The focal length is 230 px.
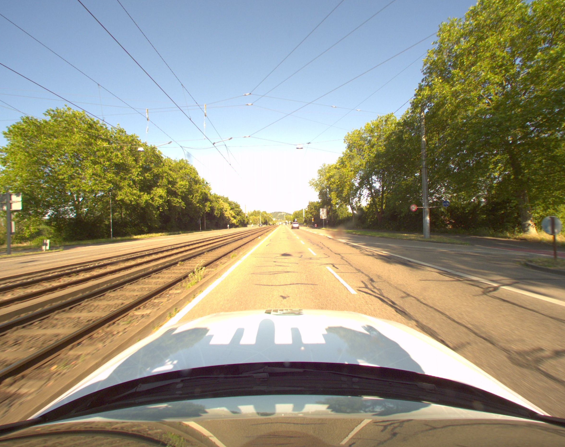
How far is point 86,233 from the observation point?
1315 inches

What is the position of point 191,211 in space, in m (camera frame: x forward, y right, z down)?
(56.40, -22.33, -3.03)

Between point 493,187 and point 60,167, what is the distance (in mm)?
45707

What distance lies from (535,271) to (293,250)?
9.36m

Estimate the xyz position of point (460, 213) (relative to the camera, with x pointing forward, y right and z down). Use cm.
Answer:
(2700, 2067, -118)

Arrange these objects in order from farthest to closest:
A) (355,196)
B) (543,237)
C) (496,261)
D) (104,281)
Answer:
(355,196) > (543,237) > (496,261) > (104,281)

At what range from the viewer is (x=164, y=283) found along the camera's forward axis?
21.9ft

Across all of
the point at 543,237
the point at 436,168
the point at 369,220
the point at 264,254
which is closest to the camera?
the point at 264,254

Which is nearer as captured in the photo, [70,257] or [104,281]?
[104,281]

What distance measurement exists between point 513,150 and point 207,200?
6842 cm

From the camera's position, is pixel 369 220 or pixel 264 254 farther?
pixel 369 220

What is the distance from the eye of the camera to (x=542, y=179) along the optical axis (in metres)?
17.8

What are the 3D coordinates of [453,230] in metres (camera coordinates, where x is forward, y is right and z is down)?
(25.62, 18.74, 0.71)

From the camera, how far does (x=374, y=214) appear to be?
43793 mm

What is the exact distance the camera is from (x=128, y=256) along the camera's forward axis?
1249cm

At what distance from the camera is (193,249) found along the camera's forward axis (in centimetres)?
1548

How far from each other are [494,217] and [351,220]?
29816 mm

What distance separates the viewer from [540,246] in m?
14.8

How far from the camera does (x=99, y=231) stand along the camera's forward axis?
1423 inches

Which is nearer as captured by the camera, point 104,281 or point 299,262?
point 104,281

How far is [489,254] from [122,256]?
57.4 feet

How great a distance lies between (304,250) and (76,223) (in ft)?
116

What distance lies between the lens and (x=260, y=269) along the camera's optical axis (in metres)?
7.71
